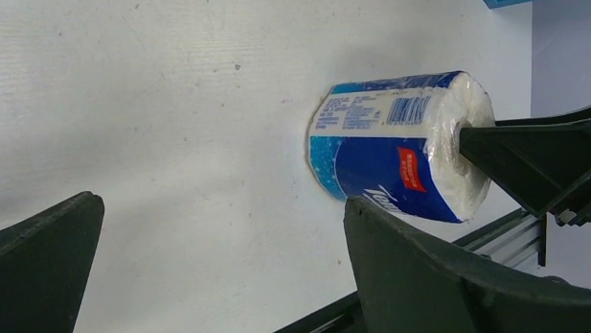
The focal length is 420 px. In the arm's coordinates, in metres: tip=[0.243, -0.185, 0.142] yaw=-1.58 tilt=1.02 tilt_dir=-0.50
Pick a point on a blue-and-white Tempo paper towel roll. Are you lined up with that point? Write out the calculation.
Blue-and-white Tempo paper towel roll: pixel (385, 157)
Spot straight below the gripper: (97, 175)
Error right in the picture ≈ 0.180 m
Error up in the picture ≈ 0.011 m
Picture right, in the arm's axes = (cos(yaw), sin(yaw)) = (cos(-1.58), sin(-1.58)) = (-0.009, -1.000)
Picture up, in the arm's axes = (-sin(yaw), cos(yaw)) = (1.000, -0.009)
Move = error right * picture right + error up * picture up = 0.180 * (-0.009, -1.000) + 0.011 * (1.000, -0.009) = (0.009, -0.180) m
Goal = tip + move = (0.243, -0.185) + (0.009, -0.180) = (0.252, -0.365) m
Distance to move = sqrt(0.009^2 + (-0.180)^2) = 0.180 m
Lined up (within 0.02 m)? 0.180 >= 0.02, so no
